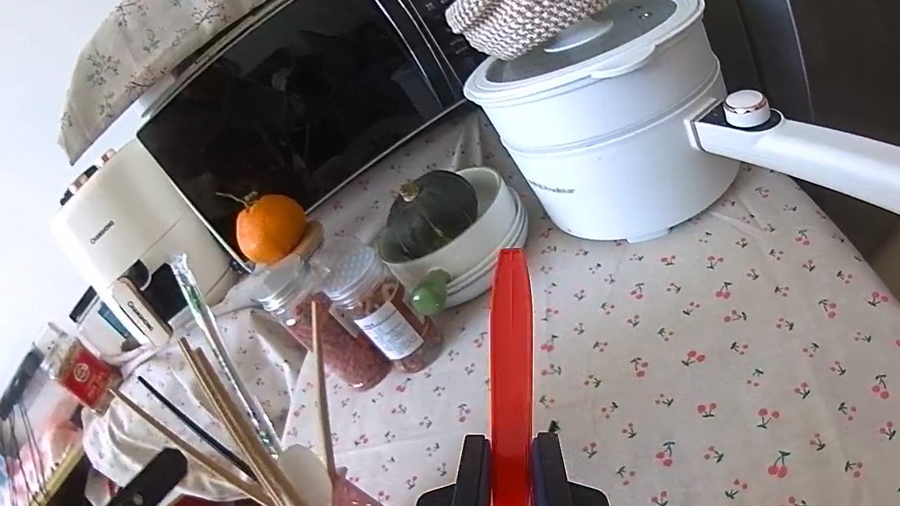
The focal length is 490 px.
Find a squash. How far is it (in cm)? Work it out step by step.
Location: (432, 208)
Edge pixels: (380, 236), (475, 191)
Size in pixels = √((475 − 380)² + (236 − 191)²) = 105 px
Real size ≈ 10.8 cm
Distance = focal length × real size ÷ size in pixels = 490 × 10.8 ÷ 105 = 50.4 cm
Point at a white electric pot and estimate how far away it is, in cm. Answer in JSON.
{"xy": [596, 112], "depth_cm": 33.9}
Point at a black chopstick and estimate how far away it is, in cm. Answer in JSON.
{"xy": [248, 469], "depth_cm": 28.3}
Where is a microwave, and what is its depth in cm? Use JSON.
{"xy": [349, 62], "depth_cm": 50.7}
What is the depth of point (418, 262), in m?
0.45
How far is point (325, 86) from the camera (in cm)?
51.3
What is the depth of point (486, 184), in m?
0.50
